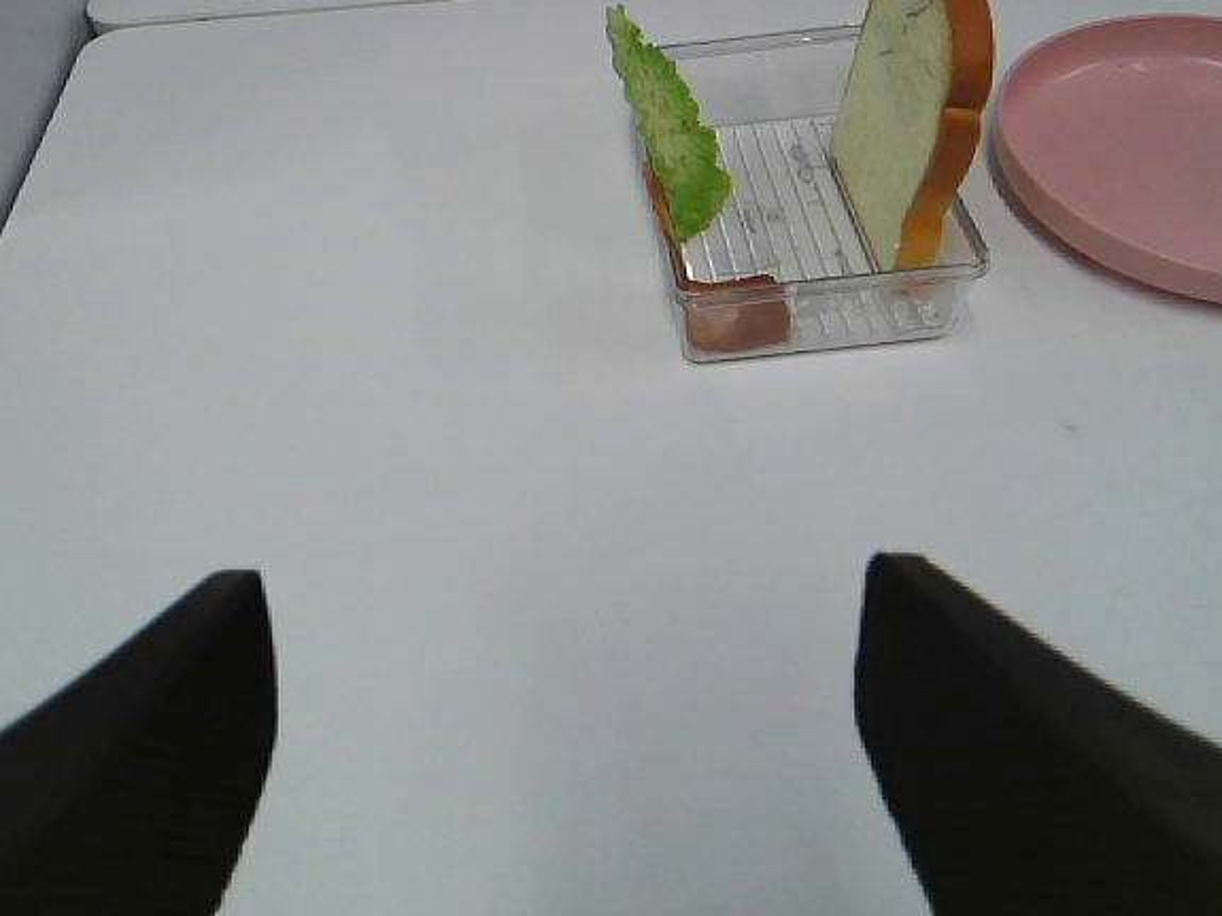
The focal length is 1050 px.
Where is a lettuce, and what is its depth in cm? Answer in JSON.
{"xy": [681, 145], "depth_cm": 50.4}
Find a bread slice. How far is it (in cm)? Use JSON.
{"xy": [908, 128], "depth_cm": 45.8}
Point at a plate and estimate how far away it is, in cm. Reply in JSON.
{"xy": [1116, 113], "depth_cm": 56.7}
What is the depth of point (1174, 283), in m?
0.471
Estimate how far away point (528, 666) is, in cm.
38.2
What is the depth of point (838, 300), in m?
0.447
